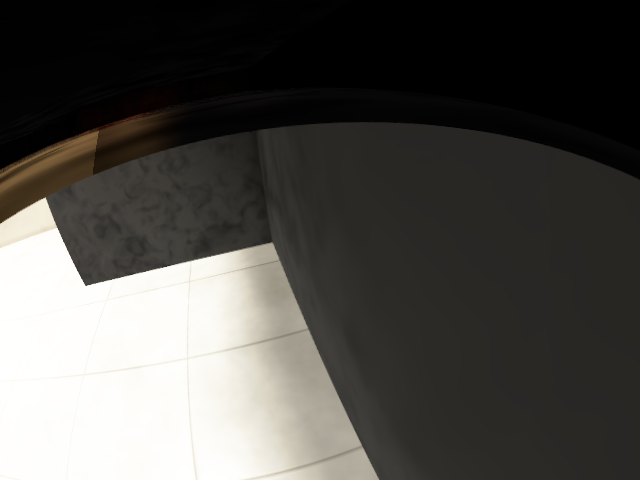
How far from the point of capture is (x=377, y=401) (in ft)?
0.435

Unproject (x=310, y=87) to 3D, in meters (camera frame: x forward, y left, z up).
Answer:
(0.126, 0.004, 0.072)

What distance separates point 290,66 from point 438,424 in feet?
0.604

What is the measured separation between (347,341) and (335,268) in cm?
4.5

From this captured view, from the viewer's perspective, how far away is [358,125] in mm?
91

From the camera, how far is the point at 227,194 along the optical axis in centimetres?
40.3

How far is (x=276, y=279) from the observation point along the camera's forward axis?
3.112 feet

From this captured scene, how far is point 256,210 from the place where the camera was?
430 mm

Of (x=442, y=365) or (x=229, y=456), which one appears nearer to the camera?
(x=442, y=365)

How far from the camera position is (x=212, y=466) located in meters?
0.430

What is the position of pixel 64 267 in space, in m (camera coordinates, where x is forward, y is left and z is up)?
(1.075, 1.280, -0.138)

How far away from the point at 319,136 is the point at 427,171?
7.9cm

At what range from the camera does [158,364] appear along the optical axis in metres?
0.649

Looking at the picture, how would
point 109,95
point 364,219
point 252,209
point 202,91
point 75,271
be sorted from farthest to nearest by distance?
point 75,271 > point 252,209 > point 202,91 > point 109,95 > point 364,219

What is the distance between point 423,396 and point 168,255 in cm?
42.6

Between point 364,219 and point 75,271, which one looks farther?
point 75,271

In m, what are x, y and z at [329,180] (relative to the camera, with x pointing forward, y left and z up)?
(0.132, -0.004, 0.027)

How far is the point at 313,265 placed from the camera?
20.5 centimetres

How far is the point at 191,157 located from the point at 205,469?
568 millimetres

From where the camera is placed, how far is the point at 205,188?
1.272 ft

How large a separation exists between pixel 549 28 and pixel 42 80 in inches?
5.97

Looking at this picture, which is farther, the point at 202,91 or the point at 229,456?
the point at 229,456

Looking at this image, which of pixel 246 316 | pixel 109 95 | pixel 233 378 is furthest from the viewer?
pixel 246 316
